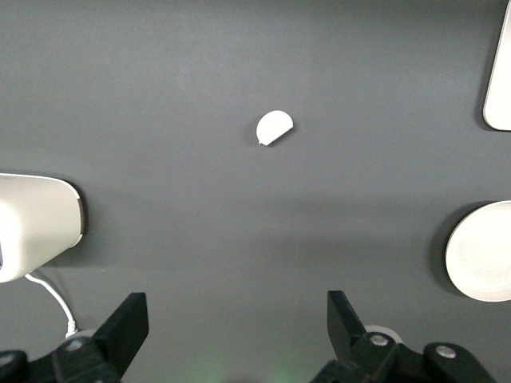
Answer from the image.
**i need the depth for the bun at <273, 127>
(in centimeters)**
That's 50.9 centimeters.

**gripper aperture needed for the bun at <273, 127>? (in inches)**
Roughly 1.8 inches.

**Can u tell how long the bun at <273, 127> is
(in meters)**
Best guess, 0.064 meters.

